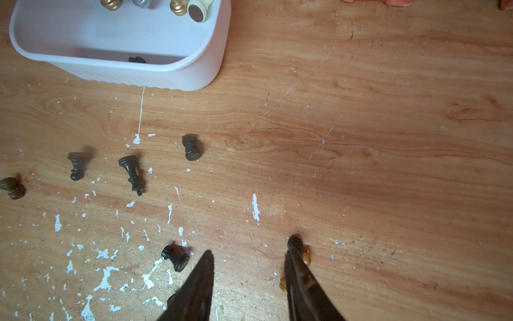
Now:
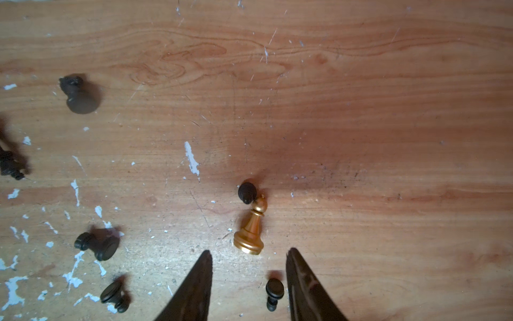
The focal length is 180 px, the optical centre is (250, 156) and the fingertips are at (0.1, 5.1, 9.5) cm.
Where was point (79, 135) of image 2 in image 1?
[183, 173]
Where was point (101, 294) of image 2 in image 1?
[164, 301]
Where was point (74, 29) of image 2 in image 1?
[199, 107]
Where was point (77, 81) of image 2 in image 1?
[193, 139]
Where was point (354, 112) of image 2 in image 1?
[392, 199]
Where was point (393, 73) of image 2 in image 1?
[429, 174]
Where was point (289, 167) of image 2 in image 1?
[332, 232]
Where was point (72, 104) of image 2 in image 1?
[188, 154]
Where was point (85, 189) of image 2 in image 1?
[176, 212]
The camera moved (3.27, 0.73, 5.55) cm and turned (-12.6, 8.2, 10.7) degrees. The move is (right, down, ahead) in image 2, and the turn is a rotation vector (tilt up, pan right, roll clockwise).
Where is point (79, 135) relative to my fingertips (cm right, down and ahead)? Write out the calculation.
Same point in image 1: (183, 173)
Lens distortion: small
With the camera's turn undone = (183, 173) rotated by (12.6, -8.2, -10.7) degrees = (153, 149)
Shift in x = 153 - 79 = 74 px
Pixels from centre = 153 - 250 = -97 px
Depth = (focal length * move right - pixels from centre * move ahead) / shift = (180 * 3.27 - (-97) * 5.55) / 74 = (588.6 - (-538.35)) / 74 = 1126.95 / 74 = 15.2 cm
Right of the camera = (x - centre x) * depth / focal length = (79 - 250) * 15.2 / 180 = -14.4 cm
Down from the camera = (y - centre y) * depth / focal length = (135 - 156) * 15.2 / 180 = -1.8 cm
From the fingertips = (right, down, depth) - fingertips = (-14.4, -1.8, 15.2) - (0.1, 5.1, 9.5) = (-14.5, -6.9, 5.7) cm
Between the fingers? no
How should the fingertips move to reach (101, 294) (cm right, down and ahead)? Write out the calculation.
Same point in image 1: (164, 301)
Lens distortion: small
With the camera's turn undone = (164, 301) rotated by (12.6, -8.2, -10.7) degrees = (169, 265)
Shift in x = 169 - 101 = 68 px
Pixels from centre = 169 - 250 = -81 px
Depth = (focal length * move right - pixels from centre * move ahead) / shift = (180 * 3.27 - (-81) * 5.55) / 68 = (588.6 - (-449.55)) / 68 = 1038.15 / 68 = 15.3 cm
Right of the camera ~ -12.7 cm
Down from the camera ~ 11.0 cm
From the fingertips = (right, down, depth) - fingertips = (-12.7, 11.0, 15.3) - (0.1, 5.1, 9.5) = (-12.8, 5.9, 5.8) cm
Between the fingers? no
